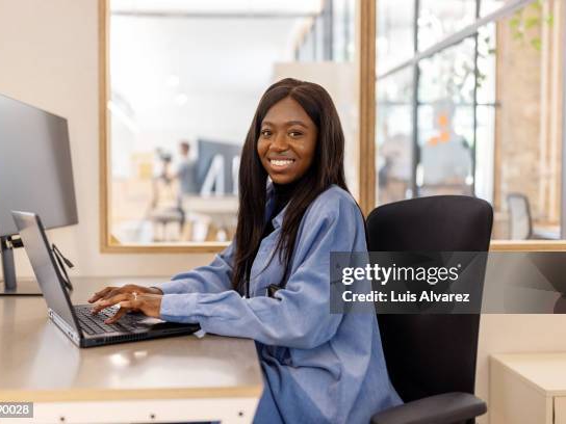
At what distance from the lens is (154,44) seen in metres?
8.72

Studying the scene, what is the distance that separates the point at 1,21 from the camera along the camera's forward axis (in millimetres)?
2245

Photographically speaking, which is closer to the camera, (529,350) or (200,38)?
(529,350)

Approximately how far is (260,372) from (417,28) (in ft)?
15.5

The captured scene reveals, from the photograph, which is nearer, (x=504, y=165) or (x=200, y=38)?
(x=504, y=165)

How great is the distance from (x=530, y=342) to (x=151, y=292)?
158 centimetres

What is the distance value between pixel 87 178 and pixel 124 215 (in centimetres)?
767

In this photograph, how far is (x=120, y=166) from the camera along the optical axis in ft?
30.9

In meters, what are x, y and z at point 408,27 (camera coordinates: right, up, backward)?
(1.19, 1.76, -6.06)

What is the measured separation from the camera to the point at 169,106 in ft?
43.3

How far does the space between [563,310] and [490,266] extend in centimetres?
33

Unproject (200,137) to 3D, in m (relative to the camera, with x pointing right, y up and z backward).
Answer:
(-1.81, 1.63, -13.87)

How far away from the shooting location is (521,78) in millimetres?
7166

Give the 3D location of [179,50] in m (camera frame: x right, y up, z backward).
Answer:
(-1.53, 2.40, -9.37)

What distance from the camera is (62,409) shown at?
3.13 ft

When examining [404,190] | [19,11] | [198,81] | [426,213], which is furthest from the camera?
[198,81]

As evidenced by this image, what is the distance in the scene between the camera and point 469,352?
1389 millimetres

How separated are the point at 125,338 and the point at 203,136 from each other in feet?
42.8

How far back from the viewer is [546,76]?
7139 mm

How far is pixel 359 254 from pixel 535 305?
1362 millimetres

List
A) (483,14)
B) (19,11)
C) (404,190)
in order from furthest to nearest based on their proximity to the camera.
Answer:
1. (404,190)
2. (483,14)
3. (19,11)

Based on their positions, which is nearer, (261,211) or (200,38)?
(261,211)

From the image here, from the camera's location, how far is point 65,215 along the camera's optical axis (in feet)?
6.77
